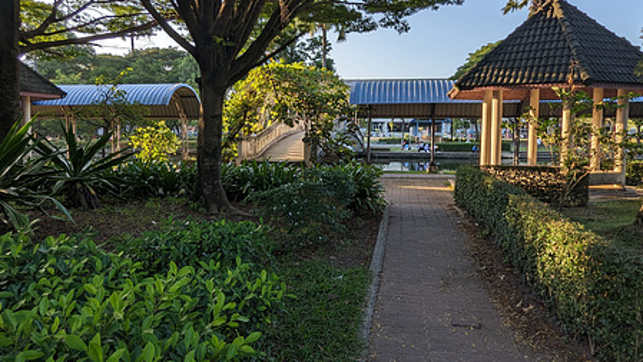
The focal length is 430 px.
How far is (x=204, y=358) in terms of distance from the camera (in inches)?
69.6

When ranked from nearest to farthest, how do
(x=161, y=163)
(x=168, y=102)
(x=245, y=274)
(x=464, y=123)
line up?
(x=245, y=274), (x=161, y=163), (x=168, y=102), (x=464, y=123)

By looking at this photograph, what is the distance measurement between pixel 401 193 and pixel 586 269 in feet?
31.3

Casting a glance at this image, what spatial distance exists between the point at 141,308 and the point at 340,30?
9.93 meters

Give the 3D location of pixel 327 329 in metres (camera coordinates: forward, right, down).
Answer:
(3.86, 0.06, 1.31)

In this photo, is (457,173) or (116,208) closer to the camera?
(116,208)

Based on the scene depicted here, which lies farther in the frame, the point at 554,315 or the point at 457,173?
the point at 457,173

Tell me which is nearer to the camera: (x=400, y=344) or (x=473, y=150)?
(x=400, y=344)

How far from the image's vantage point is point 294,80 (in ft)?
37.9

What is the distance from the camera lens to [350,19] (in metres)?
9.37

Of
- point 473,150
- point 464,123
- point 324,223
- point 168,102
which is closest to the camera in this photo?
point 324,223

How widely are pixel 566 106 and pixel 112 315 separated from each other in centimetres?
729

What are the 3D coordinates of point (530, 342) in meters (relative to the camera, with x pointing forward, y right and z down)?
(3.79, 1.87, 1.44)

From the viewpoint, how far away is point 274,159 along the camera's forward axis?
17.9m

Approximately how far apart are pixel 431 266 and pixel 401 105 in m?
15.2

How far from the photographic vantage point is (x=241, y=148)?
16.3 meters

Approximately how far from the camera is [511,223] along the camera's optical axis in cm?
543

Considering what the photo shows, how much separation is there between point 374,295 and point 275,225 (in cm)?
209

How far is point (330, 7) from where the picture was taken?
8.93m

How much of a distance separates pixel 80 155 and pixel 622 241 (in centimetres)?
835

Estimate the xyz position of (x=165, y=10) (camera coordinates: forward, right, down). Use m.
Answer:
(9.97, -3.60, -3.96)

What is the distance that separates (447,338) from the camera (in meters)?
3.89

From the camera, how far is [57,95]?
54.3ft
